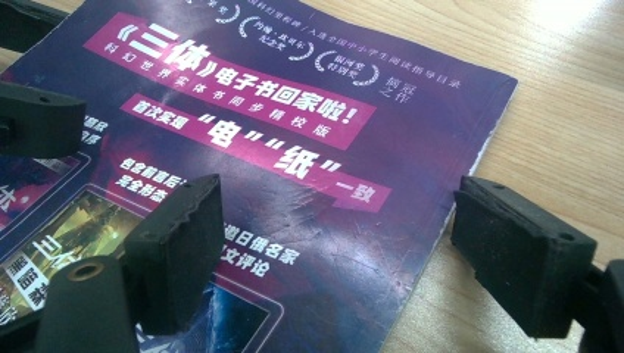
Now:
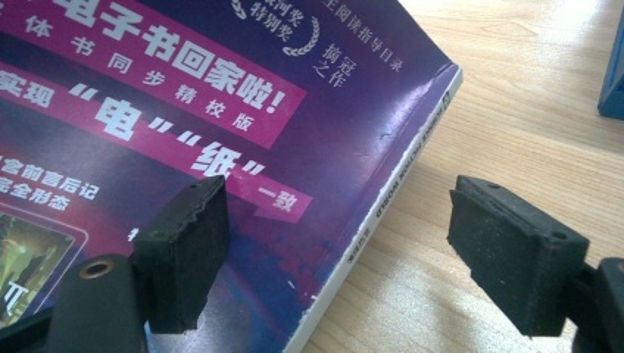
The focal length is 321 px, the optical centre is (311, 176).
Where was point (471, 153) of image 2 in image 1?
[529, 106]
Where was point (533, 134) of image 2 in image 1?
[602, 86]
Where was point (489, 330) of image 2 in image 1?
hidden
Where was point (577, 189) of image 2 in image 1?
out of view
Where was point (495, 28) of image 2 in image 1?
out of view
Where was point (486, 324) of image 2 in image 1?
hidden
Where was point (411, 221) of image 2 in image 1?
hidden
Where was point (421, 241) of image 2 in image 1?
hidden
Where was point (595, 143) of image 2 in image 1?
out of view
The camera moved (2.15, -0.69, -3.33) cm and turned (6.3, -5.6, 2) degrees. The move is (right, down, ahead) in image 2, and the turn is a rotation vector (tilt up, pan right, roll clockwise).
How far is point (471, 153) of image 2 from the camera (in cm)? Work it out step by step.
In image 1: (529, 106)
Lens distortion: small
Without the rotation = (529, 106) rotated by (-6.3, 5.6, -2) degrees = (571, 130)
Shift in x = 571 - 471 = 100 px
Pixels from centre = 571 - 311 = 260 px
Depth = (focal length * move right - pixels from centre * move ahead) / shift = (321 * 2.15 - 260 * (-3.33)) / 100 = (690.15 - (-865.8)) / 100 = 1555.95 / 100 = 15.6 cm
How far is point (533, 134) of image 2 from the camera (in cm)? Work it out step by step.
In image 1: (602, 86)
Lens distortion: small
Without the rotation = (602, 86) rotated by (-6.3, 5.6, -2) degrees = (652, 105)
Shift in x = 652 - 533 = 119 px
Pixels from centre = 652 - 311 = 341 px
Depth = (focal length * move right - pixels from centre * move ahead) / shift = (321 * 2.15 - 341 * (-3.33)) / 119 = (690.15 - (-1135.53)) / 119 = 1825.68 / 119 = 15.3 cm
